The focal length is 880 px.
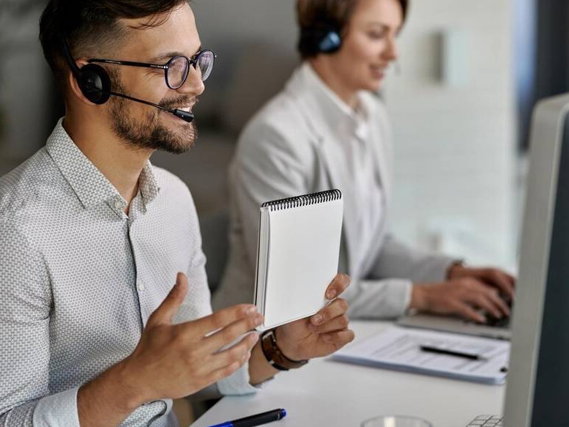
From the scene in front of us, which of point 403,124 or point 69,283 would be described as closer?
point 69,283

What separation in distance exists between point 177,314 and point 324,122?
1000 mm

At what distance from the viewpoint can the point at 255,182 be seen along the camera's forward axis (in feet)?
7.38

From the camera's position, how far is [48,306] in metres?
1.30

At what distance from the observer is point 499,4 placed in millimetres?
3571

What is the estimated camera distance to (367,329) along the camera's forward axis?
6.47 ft

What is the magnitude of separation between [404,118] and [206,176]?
4.13ft

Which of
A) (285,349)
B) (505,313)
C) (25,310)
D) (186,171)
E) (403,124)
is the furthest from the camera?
(403,124)

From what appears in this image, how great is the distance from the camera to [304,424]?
140 cm

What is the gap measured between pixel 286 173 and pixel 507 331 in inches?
26.9

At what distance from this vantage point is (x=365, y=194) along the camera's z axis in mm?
2515

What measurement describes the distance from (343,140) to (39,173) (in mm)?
1255

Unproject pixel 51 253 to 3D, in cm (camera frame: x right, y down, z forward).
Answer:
(-34, 6, 129)

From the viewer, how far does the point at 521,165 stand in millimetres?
4705

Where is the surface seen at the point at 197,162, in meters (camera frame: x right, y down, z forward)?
(-0.25, -0.15, 2.55)

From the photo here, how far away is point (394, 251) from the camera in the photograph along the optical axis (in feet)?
8.43

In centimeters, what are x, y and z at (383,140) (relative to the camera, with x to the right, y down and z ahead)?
(30, -22, 269)

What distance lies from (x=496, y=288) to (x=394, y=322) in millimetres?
342

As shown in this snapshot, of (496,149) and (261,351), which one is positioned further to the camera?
(496,149)

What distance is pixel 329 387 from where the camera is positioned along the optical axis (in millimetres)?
1569

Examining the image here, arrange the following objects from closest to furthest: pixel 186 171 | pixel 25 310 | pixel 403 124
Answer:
pixel 25 310, pixel 186 171, pixel 403 124

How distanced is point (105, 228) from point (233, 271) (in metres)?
0.99

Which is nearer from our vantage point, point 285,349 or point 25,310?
point 25,310
